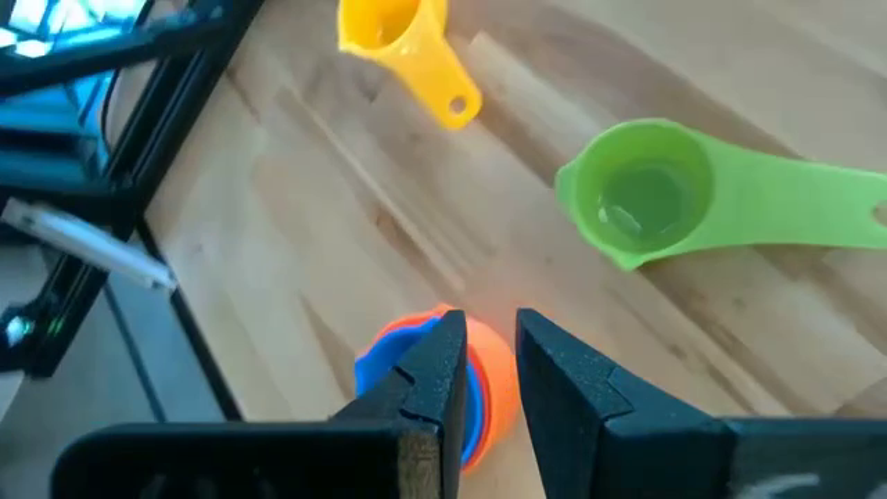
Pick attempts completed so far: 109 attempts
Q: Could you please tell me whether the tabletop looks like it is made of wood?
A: Yes, the tabletop has a visible wood grain.
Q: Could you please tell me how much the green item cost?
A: Sorry, the photo can't show its price.
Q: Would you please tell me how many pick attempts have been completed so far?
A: 109 attempts
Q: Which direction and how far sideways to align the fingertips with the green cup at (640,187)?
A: right: 8.8 cm
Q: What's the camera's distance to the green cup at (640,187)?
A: 23.5 cm
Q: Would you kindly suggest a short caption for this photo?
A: Colorful measuring cups on a table
